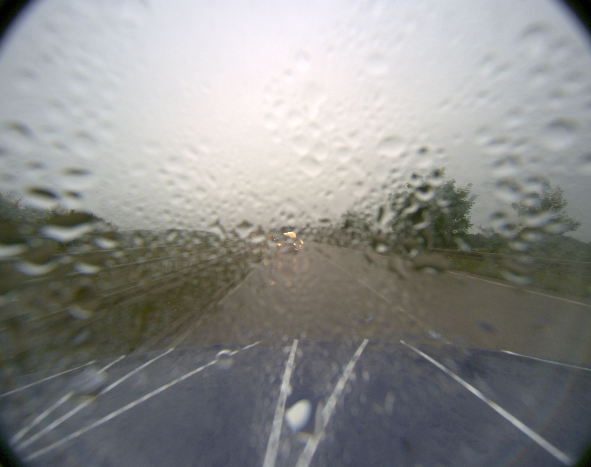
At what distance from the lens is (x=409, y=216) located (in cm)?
1532

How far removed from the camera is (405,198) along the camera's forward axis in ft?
54.4

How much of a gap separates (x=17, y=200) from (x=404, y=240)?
3595 centimetres

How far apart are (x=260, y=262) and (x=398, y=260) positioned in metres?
7.80

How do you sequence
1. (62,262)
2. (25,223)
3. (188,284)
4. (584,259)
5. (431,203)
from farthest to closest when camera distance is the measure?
(25,223), (431,203), (584,259), (62,262), (188,284)

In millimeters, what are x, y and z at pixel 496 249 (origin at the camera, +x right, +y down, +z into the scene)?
(11348, 770, 11815)

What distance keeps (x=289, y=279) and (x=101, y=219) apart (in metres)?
33.7

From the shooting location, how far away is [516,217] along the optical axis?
411 inches

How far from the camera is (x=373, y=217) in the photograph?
31.1 m

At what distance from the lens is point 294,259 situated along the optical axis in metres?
13.5

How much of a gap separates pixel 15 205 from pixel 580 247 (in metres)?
42.1

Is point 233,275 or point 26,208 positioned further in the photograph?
point 26,208

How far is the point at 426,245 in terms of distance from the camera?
15.7m

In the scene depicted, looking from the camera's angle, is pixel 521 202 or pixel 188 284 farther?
pixel 521 202

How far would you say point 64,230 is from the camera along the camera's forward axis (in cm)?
2346

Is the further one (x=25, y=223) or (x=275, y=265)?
(x=25, y=223)

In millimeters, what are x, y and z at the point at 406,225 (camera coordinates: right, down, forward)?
(8613, -830, 16296)

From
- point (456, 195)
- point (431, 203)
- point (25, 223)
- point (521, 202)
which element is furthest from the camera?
point (25, 223)

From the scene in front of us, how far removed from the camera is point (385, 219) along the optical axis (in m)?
18.5

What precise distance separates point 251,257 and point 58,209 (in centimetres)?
2730

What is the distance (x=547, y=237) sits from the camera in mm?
9896

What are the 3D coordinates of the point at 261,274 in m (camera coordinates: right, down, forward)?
(-1.47, 1.63, 8.77)

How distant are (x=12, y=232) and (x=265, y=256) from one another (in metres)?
26.0
